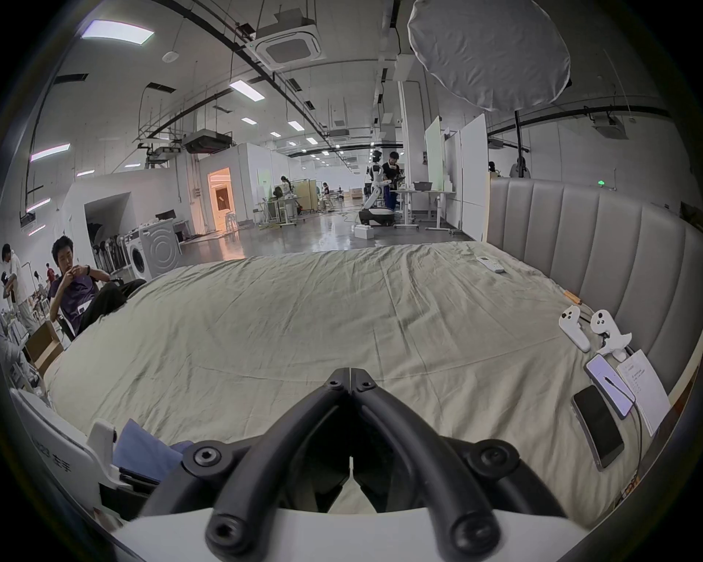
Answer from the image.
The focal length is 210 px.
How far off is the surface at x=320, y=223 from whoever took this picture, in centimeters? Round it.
The camera is 509cm from the surface at x=320, y=223.
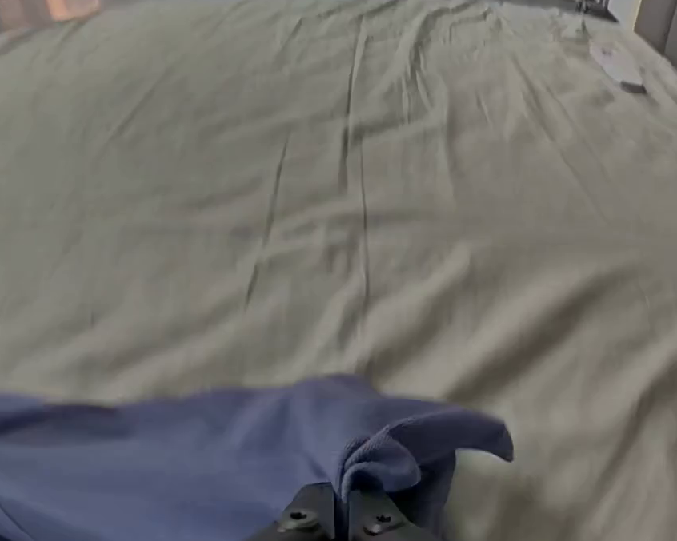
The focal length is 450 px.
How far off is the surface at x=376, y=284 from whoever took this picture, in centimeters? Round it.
The camera is 32cm from the surface at x=376, y=284.
